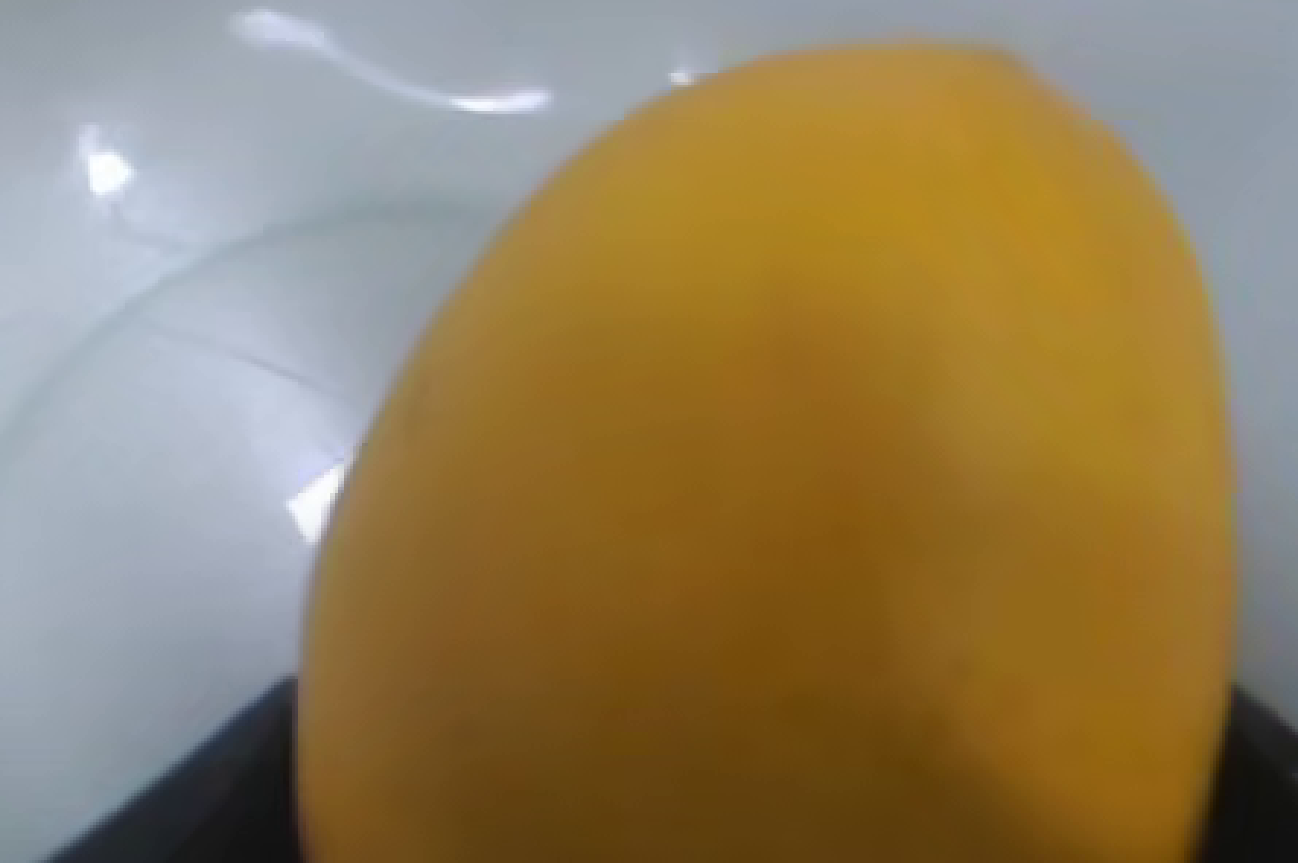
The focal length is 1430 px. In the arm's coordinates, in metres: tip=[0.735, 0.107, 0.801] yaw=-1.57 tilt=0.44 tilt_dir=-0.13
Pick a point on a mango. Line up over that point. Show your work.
Mango: pixel (774, 561)
Spot straight below the gripper: (744, 772)
Offset right in the picture ~ -0.002 m
Offset up in the picture ~ 0.019 m
Picture right, in the arm's axes = (cos(yaw), sin(yaw)) = (cos(-1.57), sin(-1.57)) = (0.001, -1.000)
Picture up, in the arm's axes = (-sin(yaw), cos(yaw)) = (1.000, 0.001)
Move = offset right * picture right + offset up * picture up = -0.002 * (0.001, -1.000) + 0.019 * (1.000, 0.001) = (0.019, 0.002) m
New position = tip + move = (0.735, 0.107) + (0.019, 0.002) = (0.754, 0.109) m
Length of the move = sqrt(0.019**2 + 0.002**2) = 0.019 m
Lined up to begin with (within 0.02 m)? 0.019 < 0.02, so yes
